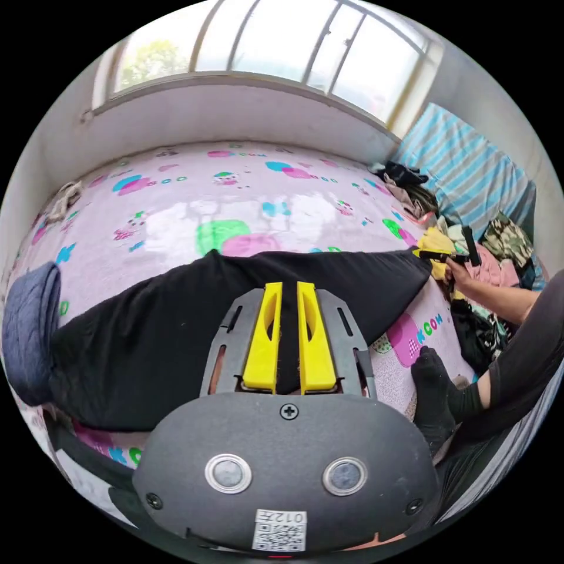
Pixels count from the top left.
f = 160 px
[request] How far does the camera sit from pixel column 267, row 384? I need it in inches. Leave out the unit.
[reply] 2.4
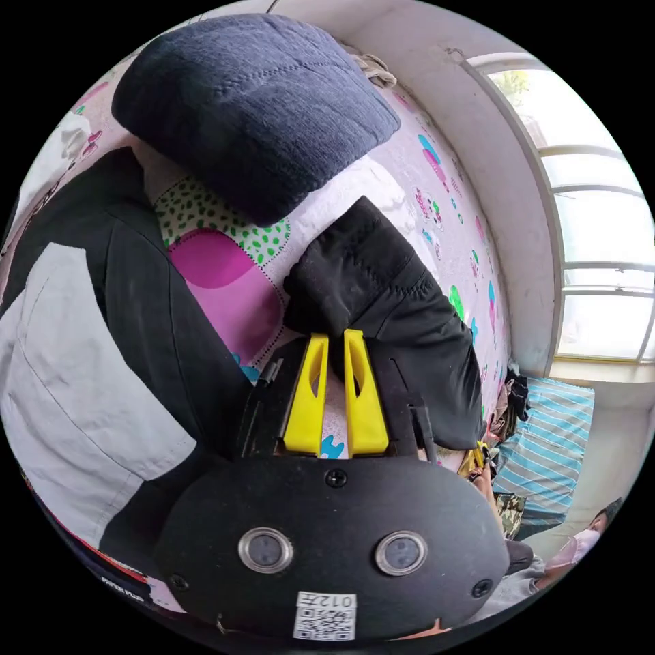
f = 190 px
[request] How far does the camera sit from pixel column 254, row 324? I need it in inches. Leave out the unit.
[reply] 8.0
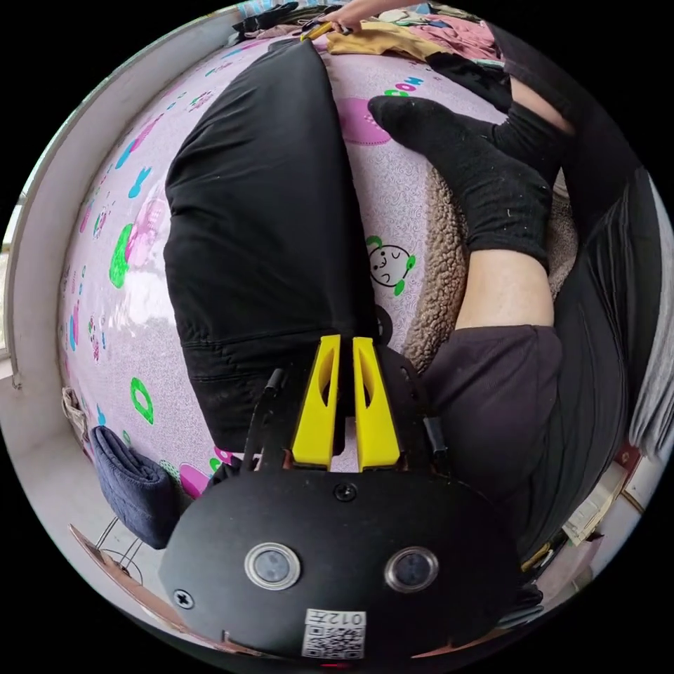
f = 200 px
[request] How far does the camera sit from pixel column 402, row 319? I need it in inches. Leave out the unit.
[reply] 8.3
